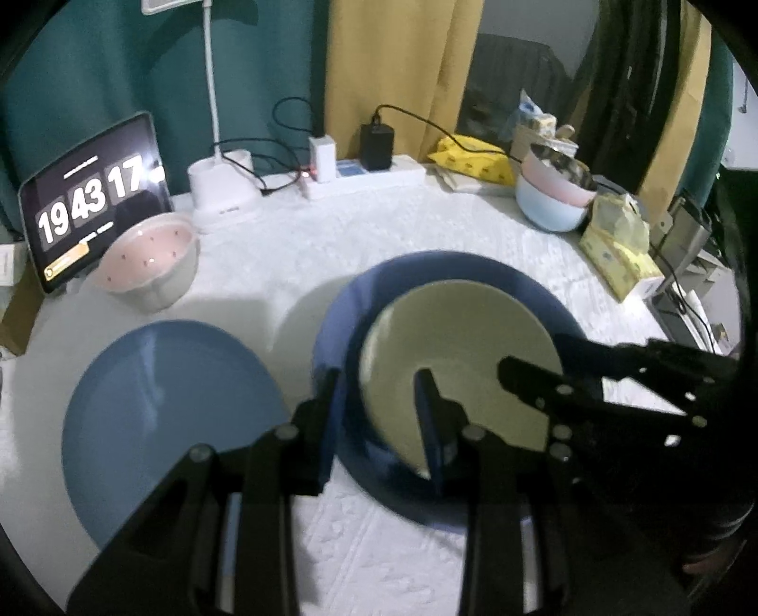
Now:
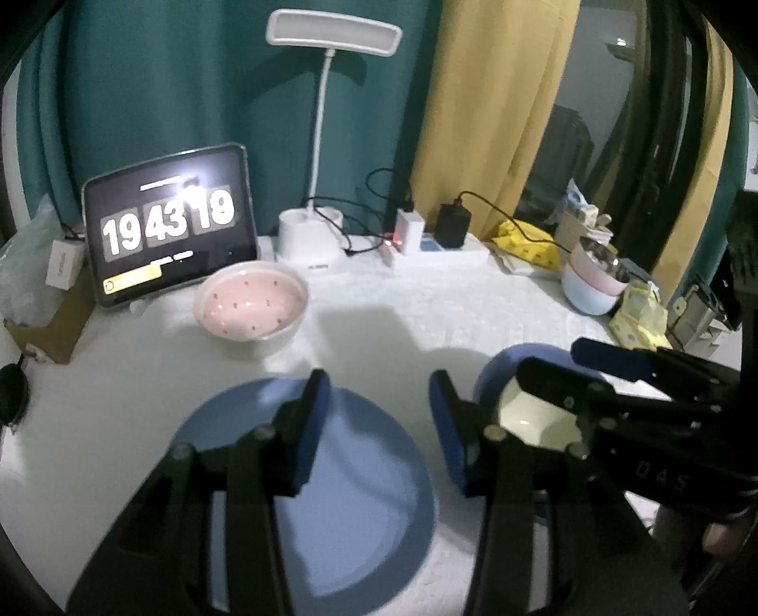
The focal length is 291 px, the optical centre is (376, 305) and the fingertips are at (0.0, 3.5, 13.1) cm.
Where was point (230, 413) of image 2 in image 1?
[121, 363]
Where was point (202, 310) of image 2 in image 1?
[107, 272]
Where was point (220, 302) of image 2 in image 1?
[129, 262]
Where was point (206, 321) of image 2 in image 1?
[111, 282]
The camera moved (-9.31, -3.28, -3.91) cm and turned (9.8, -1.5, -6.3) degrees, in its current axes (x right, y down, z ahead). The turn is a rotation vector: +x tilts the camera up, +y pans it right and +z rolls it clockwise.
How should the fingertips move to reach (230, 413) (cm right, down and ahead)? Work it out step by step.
Same point in image 1: (121, 363)
Lens distortion: too large to triangulate
Estimated depth ≈ 20.1 cm
Right of the camera ≈ -11.8 cm
Down from the camera ≈ 8.6 cm
From the fingertips = (right, down, depth) - fingertips = (-11.8, 8.6, 20.1) - (0.0, 3.5, 13.1) = (-11.8, 5.1, 7.0) cm
Between the fingers? no
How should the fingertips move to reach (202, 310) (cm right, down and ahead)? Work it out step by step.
Same point in image 1: (107, 272)
Lens distortion: too large to triangulate
Estimated depth ≈ 25.1 cm
Right of the camera ≈ -17.2 cm
Down from the camera ≈ 0.4 cm
From the fingertips = (right, down, depth) - fingertips = (-17.2, 0.4, 25.1) - (0.0, 3.5, 13.1) = (-17.2, -3.1, 12.0) cm
Between the fingers? no
